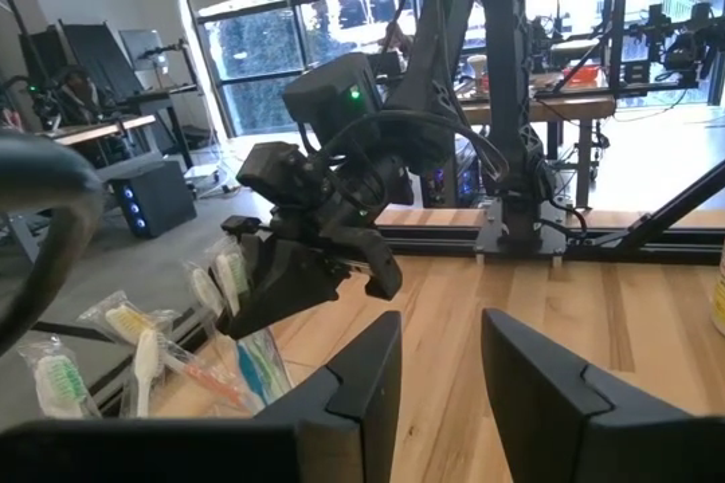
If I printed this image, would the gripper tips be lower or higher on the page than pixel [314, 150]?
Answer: Lower
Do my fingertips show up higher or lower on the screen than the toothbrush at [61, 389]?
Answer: Higher
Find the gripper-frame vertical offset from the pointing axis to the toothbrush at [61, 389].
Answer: 107 millimeters down
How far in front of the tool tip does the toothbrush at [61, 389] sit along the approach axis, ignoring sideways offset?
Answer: 106 millimeters
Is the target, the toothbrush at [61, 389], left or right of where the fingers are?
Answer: Left
